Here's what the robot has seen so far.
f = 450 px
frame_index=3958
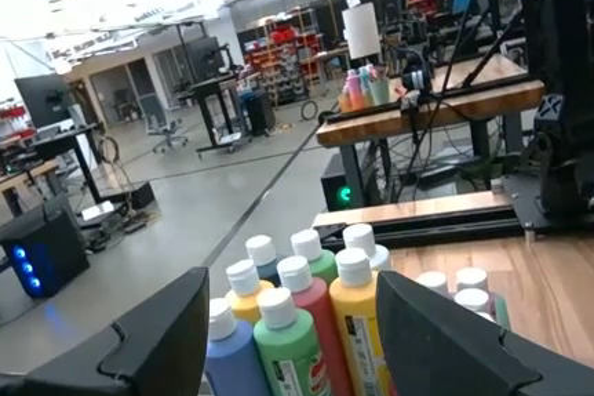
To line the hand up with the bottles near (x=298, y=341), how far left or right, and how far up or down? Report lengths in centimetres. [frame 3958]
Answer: 2.1 to the right and 14.6 down
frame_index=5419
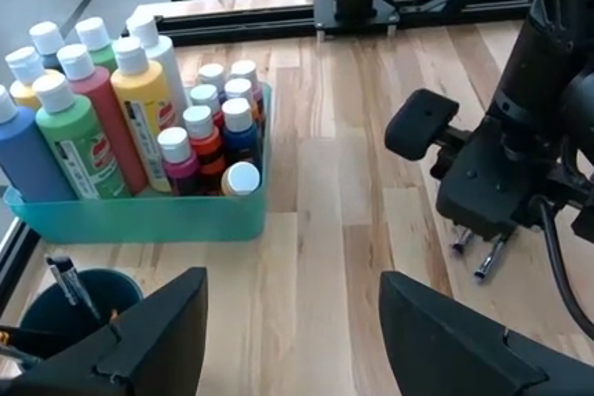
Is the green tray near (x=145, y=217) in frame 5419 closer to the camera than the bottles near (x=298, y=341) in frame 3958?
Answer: No
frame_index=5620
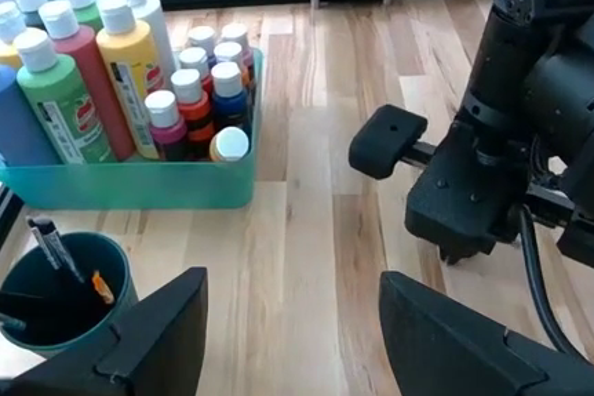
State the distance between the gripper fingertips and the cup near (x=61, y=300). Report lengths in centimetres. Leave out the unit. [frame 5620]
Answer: 24.3
